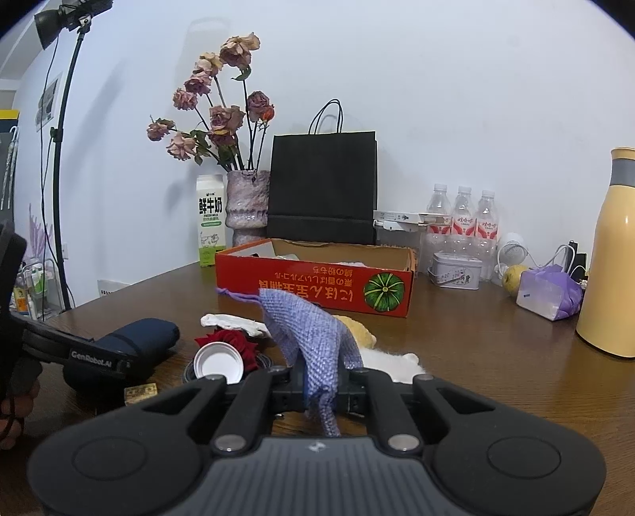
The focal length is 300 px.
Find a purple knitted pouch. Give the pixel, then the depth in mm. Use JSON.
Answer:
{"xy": [313, 333], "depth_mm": 120}

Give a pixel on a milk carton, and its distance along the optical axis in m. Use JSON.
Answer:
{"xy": [210, 222], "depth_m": 0.691}

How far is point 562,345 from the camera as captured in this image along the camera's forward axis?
314mm

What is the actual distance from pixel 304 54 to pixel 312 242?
56.6 centimetres

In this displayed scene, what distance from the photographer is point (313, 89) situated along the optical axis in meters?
0.680

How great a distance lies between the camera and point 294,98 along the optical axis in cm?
70.0

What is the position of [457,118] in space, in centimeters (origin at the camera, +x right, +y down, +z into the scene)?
(35.4, -42.8, 60.3)

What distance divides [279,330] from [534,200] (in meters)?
0.777

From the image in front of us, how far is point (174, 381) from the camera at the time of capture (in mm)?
246

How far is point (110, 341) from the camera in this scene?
23.6 cm

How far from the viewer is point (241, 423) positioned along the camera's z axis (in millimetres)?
63

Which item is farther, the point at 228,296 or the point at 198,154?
the point at 198,154

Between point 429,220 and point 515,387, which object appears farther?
point 429,220

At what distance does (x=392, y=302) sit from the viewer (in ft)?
1.373

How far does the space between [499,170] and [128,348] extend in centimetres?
82.3

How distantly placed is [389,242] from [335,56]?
0.550 meters

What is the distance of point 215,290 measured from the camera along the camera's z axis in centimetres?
52.4

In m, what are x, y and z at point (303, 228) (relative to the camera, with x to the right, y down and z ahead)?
(-0.035, -0.133, 0.675)

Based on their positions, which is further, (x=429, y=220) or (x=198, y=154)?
(x=198, y=154)
